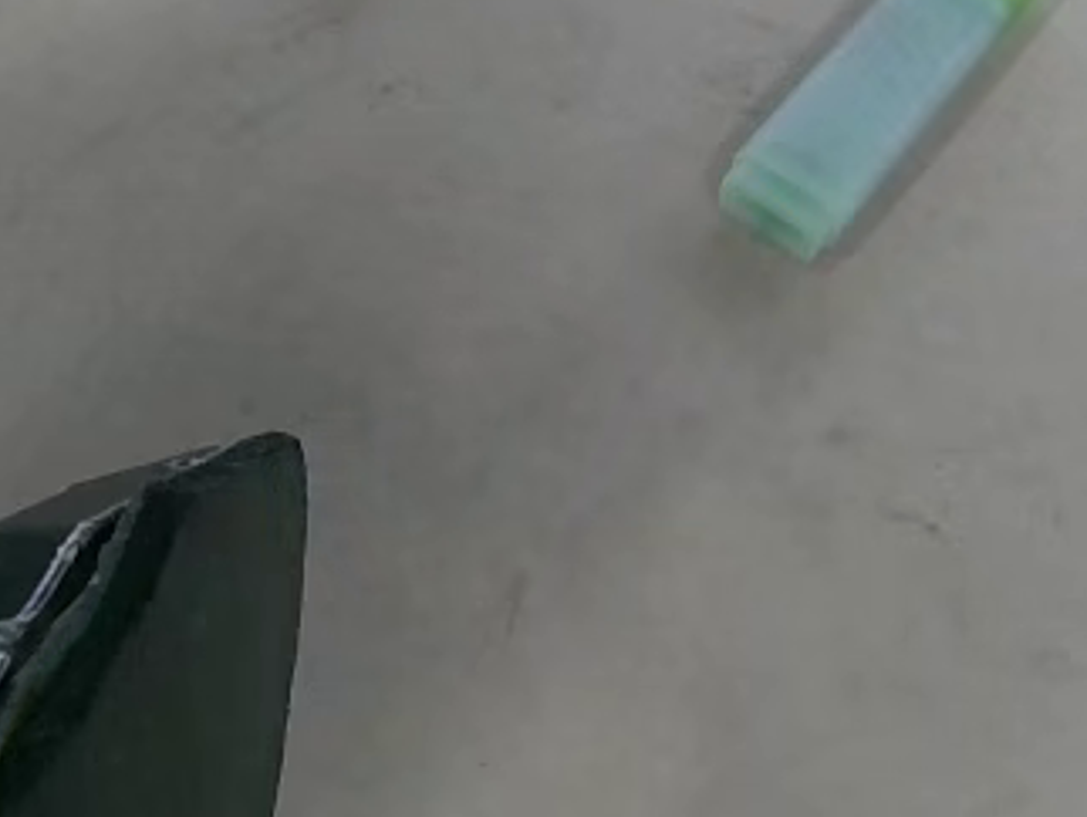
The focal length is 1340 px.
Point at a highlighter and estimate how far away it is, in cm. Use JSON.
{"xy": [899, 65], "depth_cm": 23.4}
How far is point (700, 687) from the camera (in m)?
0.178
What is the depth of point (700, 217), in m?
0.217
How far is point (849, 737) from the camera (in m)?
0.176
